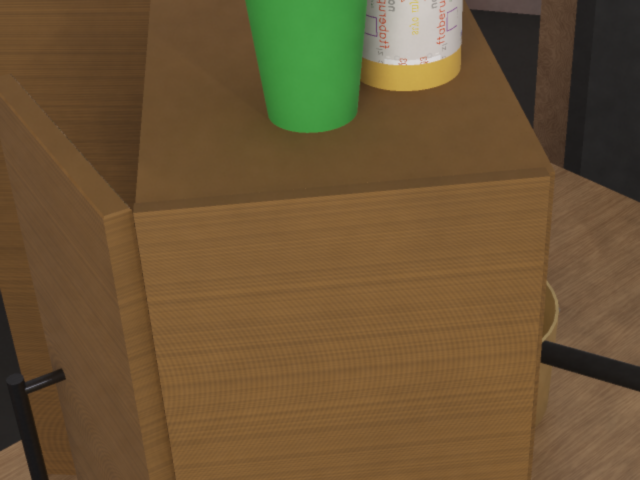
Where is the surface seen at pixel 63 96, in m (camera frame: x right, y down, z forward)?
(-0.199, -0.111, 0.894)

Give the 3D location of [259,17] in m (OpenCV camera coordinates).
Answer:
(-0.029, -0.105, 0.545)

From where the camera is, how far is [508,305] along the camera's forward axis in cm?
56.9

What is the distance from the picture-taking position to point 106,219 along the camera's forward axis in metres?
0.52

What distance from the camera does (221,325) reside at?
22.00 inches

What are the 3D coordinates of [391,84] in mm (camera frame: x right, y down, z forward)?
(38, -82, 609)

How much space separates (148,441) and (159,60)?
21.5 cm

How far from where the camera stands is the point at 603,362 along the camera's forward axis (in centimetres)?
104.5

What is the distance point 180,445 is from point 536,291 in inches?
7.86

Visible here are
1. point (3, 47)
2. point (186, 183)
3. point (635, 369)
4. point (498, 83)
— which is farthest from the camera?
point (635, 369)

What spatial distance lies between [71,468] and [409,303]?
66.0 cm

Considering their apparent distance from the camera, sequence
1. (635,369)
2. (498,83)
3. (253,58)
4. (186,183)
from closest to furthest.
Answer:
(186,183) < (498,83) < (253,58) < (635,369)

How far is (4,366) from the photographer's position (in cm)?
224.7

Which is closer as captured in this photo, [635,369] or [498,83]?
[498,83]

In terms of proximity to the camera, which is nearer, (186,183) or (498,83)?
(186,183)

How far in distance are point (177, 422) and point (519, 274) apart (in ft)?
0.62

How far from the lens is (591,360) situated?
105.2 cm

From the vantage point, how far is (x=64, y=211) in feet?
1.91

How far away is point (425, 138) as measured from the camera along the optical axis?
0.57 m

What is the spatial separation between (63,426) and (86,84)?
14.50 inches

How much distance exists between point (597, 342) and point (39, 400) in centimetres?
60.0

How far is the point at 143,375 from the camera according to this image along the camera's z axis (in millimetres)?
574

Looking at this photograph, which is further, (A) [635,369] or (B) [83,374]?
(A) [635,369]
